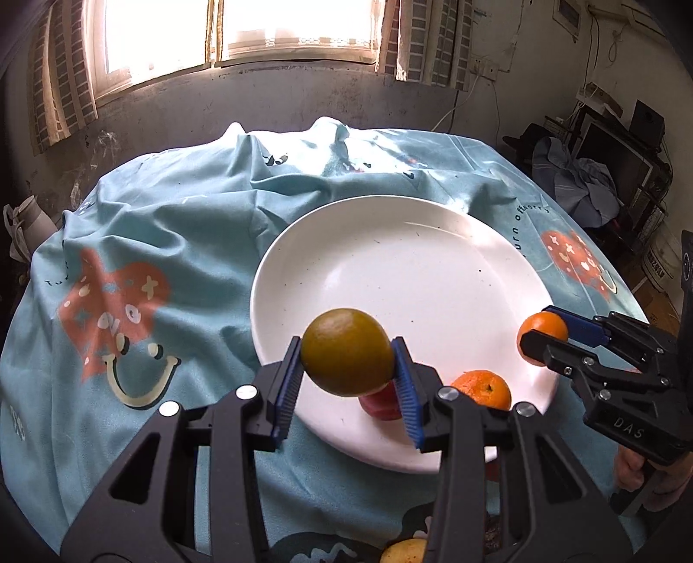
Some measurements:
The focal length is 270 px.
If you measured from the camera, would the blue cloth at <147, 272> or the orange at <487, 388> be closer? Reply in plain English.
Of the blue cloth at <147, 272> and the orange at <487, 388>, the shallower in depth is the orange.
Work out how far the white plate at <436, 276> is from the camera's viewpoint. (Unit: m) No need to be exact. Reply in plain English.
Relative to the camera, the white plate at <436, 276> sits at a depth of 0.24 m.
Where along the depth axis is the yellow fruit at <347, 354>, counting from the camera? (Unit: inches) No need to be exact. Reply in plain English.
Along the camera's viewing axis, the yellow fruit at <347, 354> is 4 in out.
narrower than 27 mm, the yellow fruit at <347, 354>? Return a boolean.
false
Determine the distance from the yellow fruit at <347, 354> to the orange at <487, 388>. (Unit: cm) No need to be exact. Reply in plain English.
The 3D distance between the yellow fruit at <347, 354> and the orange at <487, 388> comes to 10 cm.
